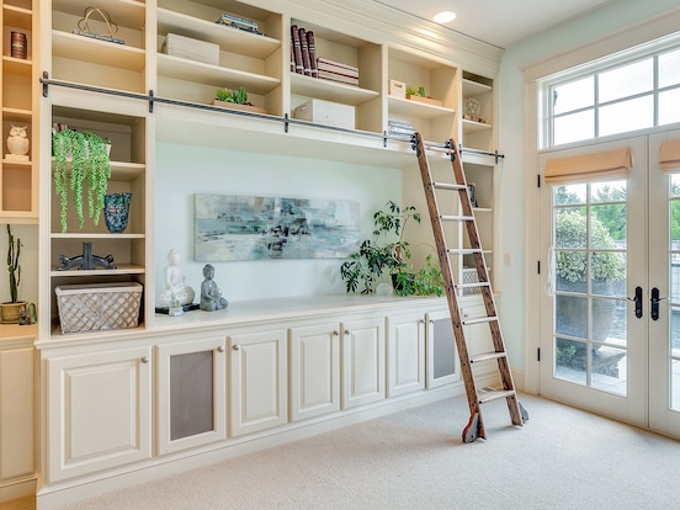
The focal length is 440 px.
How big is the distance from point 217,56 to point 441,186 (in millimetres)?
1792

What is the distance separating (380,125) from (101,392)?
254cm

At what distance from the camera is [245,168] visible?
3356 millimetres

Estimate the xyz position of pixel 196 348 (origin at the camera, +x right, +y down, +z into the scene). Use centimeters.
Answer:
(-83, 54, 255)

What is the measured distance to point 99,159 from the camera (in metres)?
2.30

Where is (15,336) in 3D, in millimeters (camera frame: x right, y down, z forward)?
(-1649, 416, 2204)

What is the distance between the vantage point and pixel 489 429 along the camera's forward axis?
3.12 metres

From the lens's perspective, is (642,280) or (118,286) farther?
(642,280)

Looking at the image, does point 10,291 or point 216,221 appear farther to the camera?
point 216,221

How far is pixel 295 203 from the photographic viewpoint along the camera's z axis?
3.57 meters

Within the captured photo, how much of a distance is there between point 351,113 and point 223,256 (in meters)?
1.39

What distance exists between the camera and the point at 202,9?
2895 millimetres

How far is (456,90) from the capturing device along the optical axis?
380 cm

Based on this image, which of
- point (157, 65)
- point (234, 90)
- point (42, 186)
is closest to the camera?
point (42, 186)

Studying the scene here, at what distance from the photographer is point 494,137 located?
411 centimetres

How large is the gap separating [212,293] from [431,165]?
2.31 metres

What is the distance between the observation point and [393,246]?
12.8 feet

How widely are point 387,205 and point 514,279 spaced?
1.32 metres

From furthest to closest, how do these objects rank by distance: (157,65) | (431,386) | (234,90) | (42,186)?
1. (431,386)
2. (234,90)
3. (157,65)
4. (42,186)

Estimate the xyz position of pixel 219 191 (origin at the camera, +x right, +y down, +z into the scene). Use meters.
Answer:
(-0.88, -0.47, 3.24)

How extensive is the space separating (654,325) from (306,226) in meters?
2.61

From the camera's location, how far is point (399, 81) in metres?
3.75

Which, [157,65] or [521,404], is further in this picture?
[521,404]
